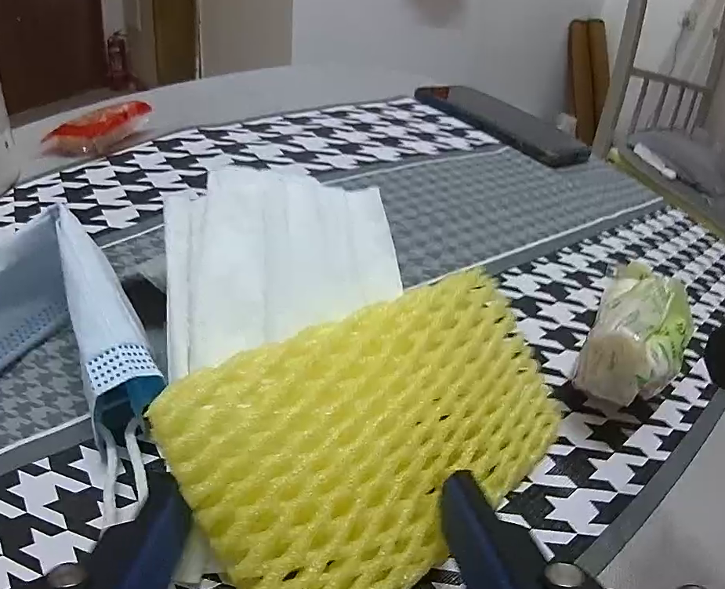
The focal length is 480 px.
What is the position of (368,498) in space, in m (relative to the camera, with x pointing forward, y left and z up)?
(0.106, -0.002, -0.047)

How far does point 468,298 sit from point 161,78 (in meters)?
2.83

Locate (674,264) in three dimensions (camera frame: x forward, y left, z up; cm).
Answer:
(27.0, -20.5, 2.6)

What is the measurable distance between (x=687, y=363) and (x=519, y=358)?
0.12 meters

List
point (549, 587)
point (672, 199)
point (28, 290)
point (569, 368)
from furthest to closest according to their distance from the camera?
point (672, 199) → point (569, 368) → point (28, 290) → point (549, 587)

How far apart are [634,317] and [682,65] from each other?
226.0cm

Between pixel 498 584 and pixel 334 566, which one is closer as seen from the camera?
pixel 498 584

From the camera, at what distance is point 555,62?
6.132 feet

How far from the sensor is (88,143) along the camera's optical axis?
0.30 meters

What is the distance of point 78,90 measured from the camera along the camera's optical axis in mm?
2978

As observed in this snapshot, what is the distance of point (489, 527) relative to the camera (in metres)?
0.09

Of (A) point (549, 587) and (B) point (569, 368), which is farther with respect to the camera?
(B) point (569, 368)

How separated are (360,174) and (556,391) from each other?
0.18m

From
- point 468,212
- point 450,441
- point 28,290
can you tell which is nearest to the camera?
point 450,441

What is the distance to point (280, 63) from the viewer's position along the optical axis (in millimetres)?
1315

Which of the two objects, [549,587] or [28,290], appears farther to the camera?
[28,290]

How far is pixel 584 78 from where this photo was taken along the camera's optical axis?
6.301 ft

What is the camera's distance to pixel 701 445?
159mm

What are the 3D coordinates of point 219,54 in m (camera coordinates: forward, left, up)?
(1.670, 0.531, 0.958)

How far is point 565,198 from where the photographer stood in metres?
0.32

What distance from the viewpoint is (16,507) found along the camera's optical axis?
0.11 meters

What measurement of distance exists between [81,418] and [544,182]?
1.061 ft

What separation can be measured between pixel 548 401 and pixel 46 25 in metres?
3.86
